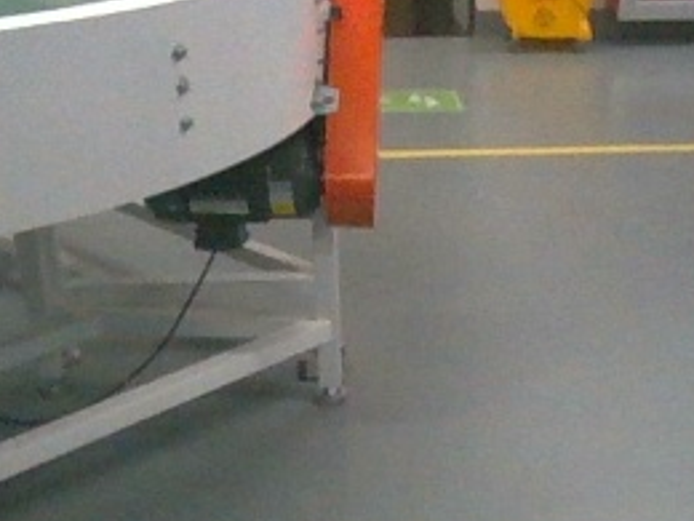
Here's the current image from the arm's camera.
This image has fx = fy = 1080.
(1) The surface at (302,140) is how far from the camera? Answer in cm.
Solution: 180 cm
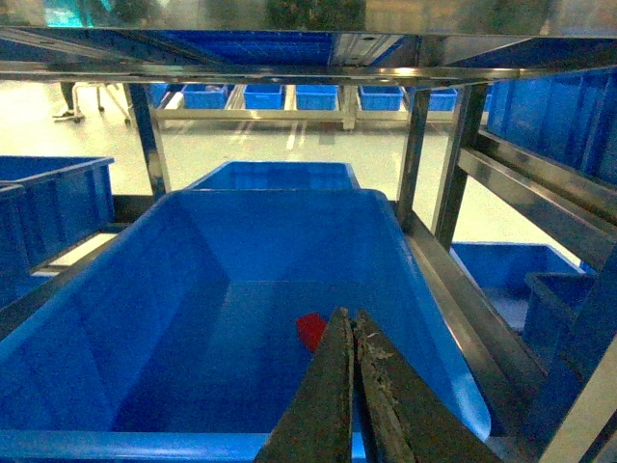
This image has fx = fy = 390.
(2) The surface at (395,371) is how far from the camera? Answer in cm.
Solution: 8 cm
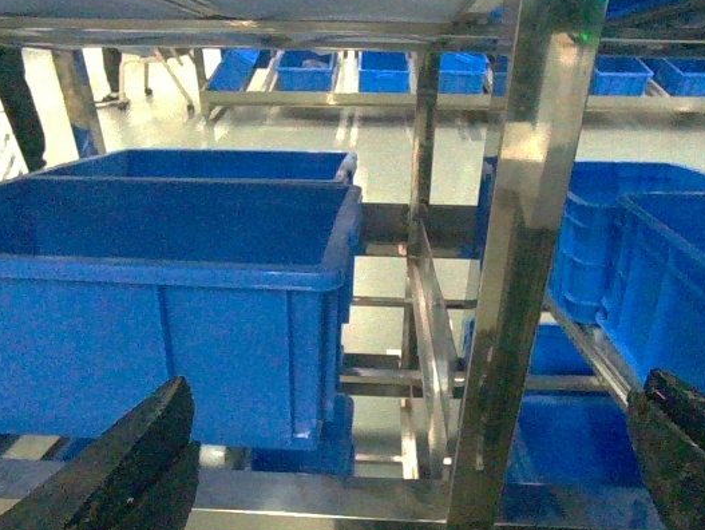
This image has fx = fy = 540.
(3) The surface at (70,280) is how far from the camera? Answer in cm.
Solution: 41 cm
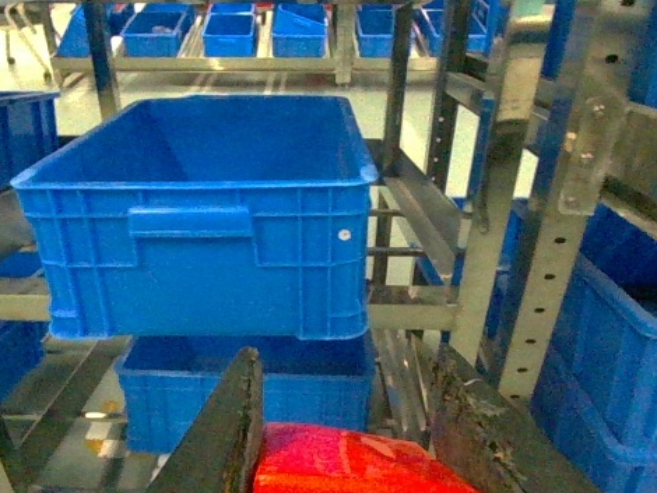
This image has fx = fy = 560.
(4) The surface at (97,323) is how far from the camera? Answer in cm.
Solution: 54 cm
